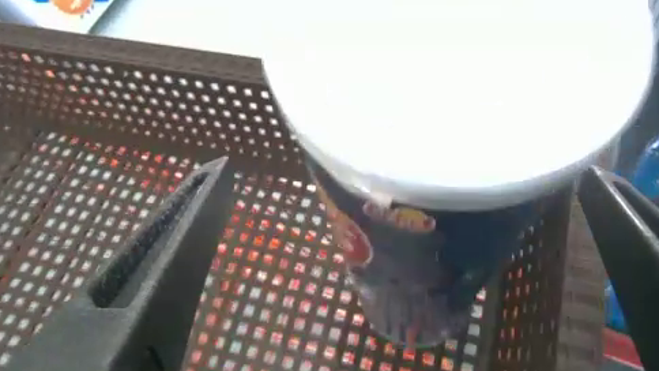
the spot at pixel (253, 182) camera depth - 12.4 in
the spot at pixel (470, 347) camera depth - 9.7 in
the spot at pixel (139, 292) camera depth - 3.3 in
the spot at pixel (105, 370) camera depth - 2.7 in
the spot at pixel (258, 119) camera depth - 11.0 in
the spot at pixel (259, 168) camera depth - 12.3 in
